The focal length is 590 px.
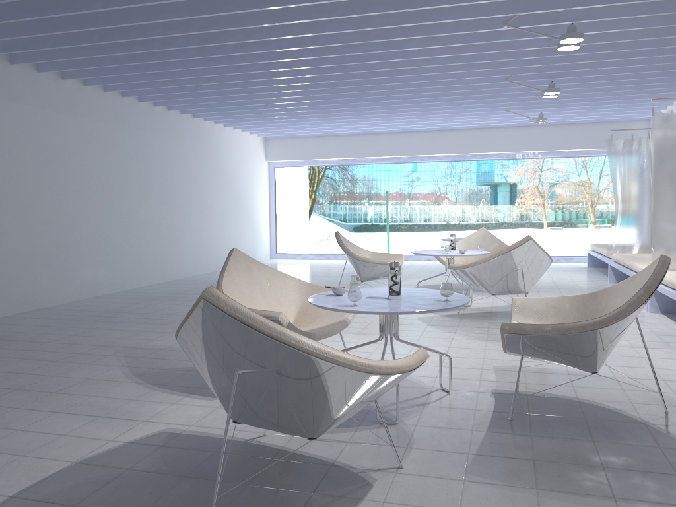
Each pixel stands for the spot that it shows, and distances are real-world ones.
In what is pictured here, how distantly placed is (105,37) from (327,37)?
191cm

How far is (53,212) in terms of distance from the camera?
20.7ft

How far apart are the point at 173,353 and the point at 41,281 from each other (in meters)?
2.87

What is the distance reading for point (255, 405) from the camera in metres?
1.97

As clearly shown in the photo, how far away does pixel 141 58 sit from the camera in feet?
18.8

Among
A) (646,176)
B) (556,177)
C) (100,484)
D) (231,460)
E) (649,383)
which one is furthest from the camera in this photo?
(556,177)

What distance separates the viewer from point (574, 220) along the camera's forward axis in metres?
12.0

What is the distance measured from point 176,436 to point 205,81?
5.04 meters

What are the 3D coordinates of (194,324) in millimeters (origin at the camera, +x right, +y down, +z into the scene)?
(-457, 226, 1864)

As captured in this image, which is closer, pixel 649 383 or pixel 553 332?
pixel 553 332

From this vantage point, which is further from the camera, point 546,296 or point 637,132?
point 637,132

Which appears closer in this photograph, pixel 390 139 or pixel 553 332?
pixel 553 332

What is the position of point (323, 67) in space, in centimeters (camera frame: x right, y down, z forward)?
(-16, -201, 631)

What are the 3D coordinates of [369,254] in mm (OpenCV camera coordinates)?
(368, 12, 6861)

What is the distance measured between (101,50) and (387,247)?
8512 mm

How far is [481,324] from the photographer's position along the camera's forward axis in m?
5.00

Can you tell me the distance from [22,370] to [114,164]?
4.10m

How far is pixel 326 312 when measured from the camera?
12.0 feet

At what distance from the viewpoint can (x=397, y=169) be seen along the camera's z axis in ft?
42.3

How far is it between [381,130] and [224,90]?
4.06 metres

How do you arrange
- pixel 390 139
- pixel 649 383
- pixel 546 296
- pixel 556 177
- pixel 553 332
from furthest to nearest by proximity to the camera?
pixel 556 177 → pixel 390 139 → pixel 546 296 → pixel 649 383 → pixel 553 332

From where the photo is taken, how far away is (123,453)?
7.87 feet

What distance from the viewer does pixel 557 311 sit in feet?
10.7
